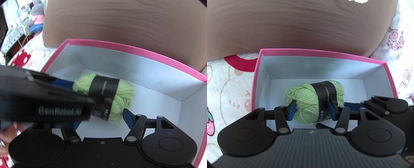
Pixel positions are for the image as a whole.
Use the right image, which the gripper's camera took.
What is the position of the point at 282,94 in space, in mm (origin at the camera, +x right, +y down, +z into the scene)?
(-65, 33, 212)

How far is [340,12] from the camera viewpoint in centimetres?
15.7

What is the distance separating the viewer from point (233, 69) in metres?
0.198

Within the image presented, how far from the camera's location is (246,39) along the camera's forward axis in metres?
0.175

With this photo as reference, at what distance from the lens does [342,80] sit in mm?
264

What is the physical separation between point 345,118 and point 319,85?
87 millimetres

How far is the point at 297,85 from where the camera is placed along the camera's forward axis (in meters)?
0.228

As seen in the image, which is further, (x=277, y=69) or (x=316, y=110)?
(x=277, y=69)

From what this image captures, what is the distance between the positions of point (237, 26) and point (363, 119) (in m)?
0.271

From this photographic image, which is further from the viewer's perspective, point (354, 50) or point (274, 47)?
point (354, 50)

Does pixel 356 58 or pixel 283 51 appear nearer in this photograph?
pixel 283 51

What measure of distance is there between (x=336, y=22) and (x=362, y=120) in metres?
0.188

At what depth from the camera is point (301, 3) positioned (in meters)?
0.140

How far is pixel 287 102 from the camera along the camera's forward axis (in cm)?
14.7

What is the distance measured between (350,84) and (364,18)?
0.614ft

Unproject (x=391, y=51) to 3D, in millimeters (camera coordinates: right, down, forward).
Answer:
(256, -88, 217)

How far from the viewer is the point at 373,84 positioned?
0.239 m
